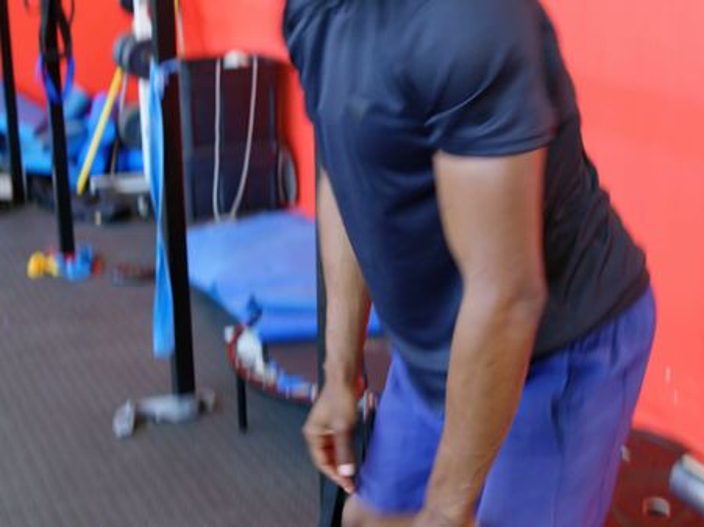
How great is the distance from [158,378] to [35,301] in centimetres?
78

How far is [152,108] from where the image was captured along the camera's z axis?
2436mm

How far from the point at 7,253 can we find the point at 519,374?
325 cm

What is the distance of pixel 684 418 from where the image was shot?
7.68 ft

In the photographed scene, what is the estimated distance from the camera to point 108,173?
15.0 ft

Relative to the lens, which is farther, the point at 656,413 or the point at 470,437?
the point at 656,413

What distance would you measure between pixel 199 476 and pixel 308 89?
58.1 inches

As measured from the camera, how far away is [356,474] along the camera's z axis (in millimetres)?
1386

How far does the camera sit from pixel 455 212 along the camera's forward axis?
36.6 inches

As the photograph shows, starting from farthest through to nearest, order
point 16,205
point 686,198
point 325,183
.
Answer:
point 16,205 → point 686,198 → point 325,183

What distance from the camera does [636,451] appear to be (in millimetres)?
2125

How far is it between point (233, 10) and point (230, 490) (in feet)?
8.12

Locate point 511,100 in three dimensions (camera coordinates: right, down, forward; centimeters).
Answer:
(14, -14, 87)

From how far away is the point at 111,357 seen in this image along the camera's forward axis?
9.91 ft

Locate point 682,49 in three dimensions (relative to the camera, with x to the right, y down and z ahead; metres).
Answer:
(0.69, -0.45, 2.14)

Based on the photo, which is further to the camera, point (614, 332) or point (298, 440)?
point (298, 440)

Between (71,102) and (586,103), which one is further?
(71,102)

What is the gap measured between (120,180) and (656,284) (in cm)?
278

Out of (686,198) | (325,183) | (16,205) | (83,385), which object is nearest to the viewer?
(325,183)

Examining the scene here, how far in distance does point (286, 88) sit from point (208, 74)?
1.17 ft

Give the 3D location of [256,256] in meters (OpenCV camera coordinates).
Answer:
(-0.32, -0.02, 3.45)

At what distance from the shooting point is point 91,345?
10.2 ft

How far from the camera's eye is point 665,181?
2.27m
